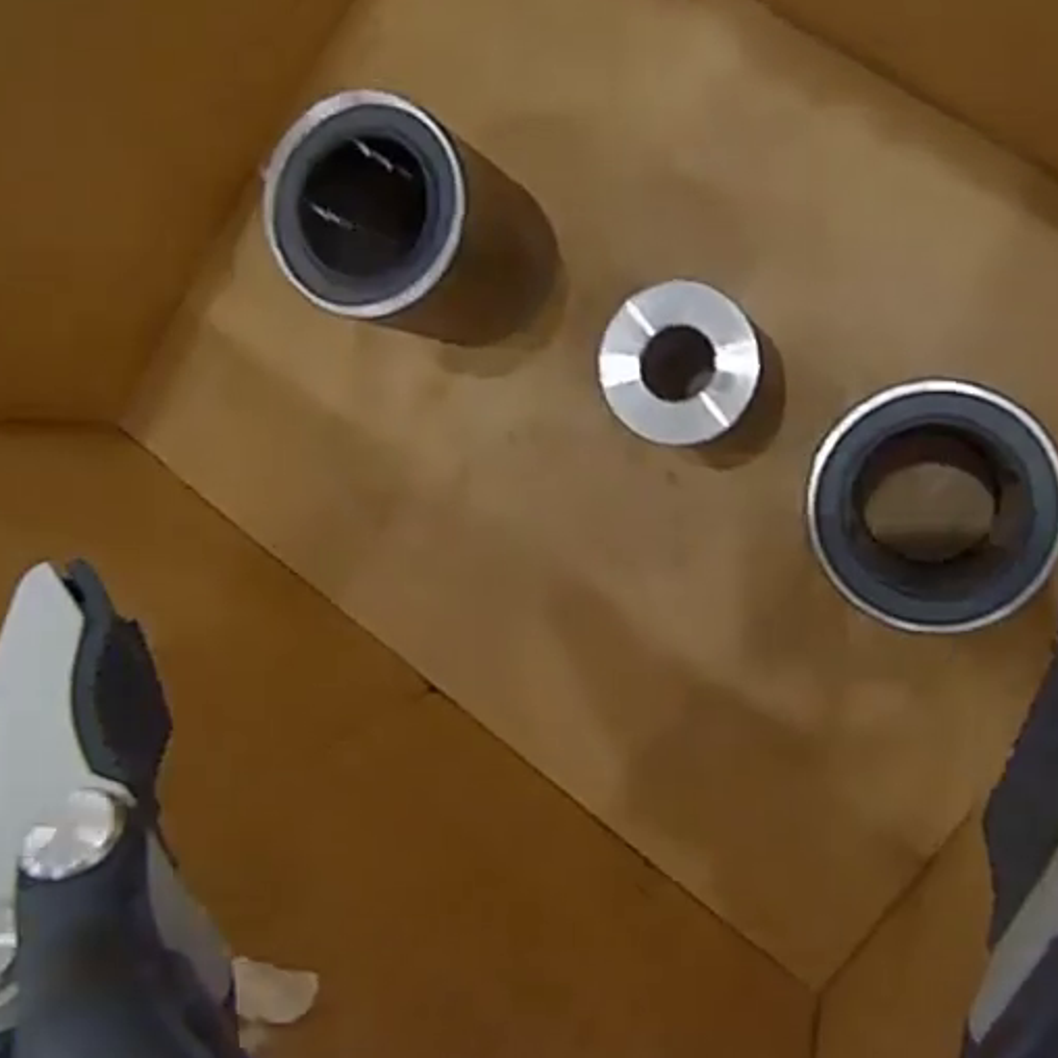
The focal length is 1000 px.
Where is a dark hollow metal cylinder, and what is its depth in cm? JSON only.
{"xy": [436, 230], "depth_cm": 22.4}
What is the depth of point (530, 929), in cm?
22.8
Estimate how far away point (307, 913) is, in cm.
19.2
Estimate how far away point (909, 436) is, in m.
0.20
